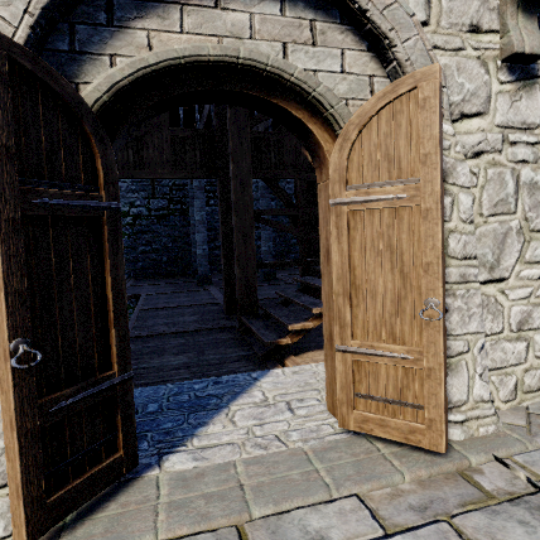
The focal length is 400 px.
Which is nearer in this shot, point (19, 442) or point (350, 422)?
point (19, 442)

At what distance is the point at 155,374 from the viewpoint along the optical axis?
5288 millimetres

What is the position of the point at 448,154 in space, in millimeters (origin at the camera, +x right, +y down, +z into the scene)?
(1382, -890, 3020)

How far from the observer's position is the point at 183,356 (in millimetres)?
6007

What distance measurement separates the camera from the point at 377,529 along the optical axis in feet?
7.54

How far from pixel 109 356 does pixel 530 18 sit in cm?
428

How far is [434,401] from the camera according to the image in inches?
109

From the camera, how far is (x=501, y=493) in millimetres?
2535

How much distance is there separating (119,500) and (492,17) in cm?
466

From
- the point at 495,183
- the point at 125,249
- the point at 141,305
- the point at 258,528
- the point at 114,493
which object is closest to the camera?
the point at 258,528

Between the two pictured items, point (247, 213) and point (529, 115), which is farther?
point (247, 213)

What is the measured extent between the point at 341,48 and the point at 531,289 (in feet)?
8.87

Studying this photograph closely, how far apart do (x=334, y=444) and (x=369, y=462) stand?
1.11ft

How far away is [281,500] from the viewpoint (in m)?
2.55

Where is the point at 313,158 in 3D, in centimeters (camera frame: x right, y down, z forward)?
(39, -97, 346)

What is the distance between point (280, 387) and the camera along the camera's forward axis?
444 cm

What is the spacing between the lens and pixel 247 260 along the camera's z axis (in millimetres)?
7037

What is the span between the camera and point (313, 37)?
9.92 feet

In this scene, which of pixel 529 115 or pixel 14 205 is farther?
pixel 529 115

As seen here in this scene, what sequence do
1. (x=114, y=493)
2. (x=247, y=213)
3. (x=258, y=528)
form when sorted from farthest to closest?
(x=247, y=213)
(x=114, y=493)
(x=258, y=528)

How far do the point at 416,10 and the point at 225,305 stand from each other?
6.74 meters

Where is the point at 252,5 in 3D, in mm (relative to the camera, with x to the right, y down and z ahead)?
(-115, -1919, 2902)

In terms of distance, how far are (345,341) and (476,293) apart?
1.11 m
